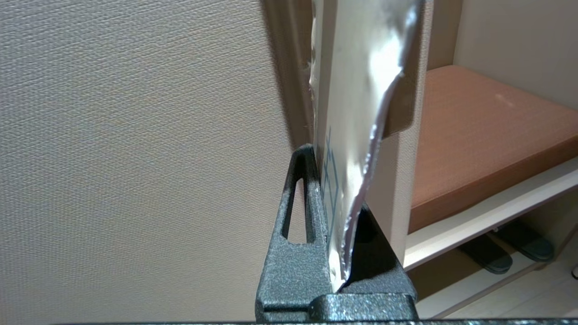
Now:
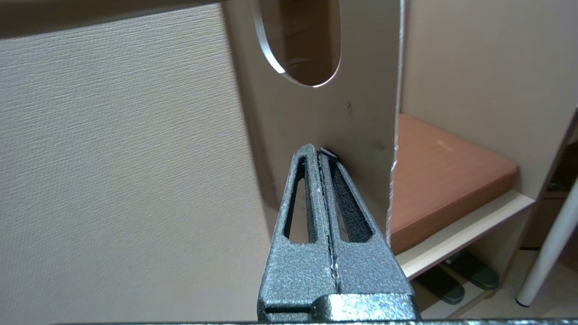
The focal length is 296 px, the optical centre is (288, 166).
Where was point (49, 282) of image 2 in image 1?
[52, 238]
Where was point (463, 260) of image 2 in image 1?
[512, 230]
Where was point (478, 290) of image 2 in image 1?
[528, 260]
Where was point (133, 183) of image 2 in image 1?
[133, 125]
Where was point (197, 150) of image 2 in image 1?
[209, 84]
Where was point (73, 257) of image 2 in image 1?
[74, 211]
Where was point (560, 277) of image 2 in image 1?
out of view
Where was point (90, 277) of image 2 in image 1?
[97, 234]
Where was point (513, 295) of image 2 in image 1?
[569, 269]
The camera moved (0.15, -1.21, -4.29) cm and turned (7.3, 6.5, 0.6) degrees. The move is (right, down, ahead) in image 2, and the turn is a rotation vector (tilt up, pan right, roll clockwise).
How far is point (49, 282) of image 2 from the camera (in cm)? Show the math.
In image 1: (52, 238)
Lens distortion: small
With the camera's turn undone = (52, 238) rotated by (-7.3, -6.5, -0.6) degrees = (-20, 293)
Parallax in x = -20 − 49 = -69 px
Pixels from centre = -20 − 288 = -308 px
Depth = (focal length × move right − pixels from centre × move ahead) ÷ parallax = (296 × 0.15 − (-308) × (-4.29)) ÷ (-69) = (44.4 − 1321.32) ÷ (-69) = -1276.92 ÷ (-69) = 18.5 cm
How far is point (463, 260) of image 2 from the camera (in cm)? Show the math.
In image 1: (512, 230)
Lens distortion: small
With the camera's turn undone = (512, 230) rotated by (-7.3, -6.5, -0.6) degrees = (470, 262)
Parallax in x = 470 − 463 = 7 px, too small to triangulate
Depth by eye ≈ 101.2 cm
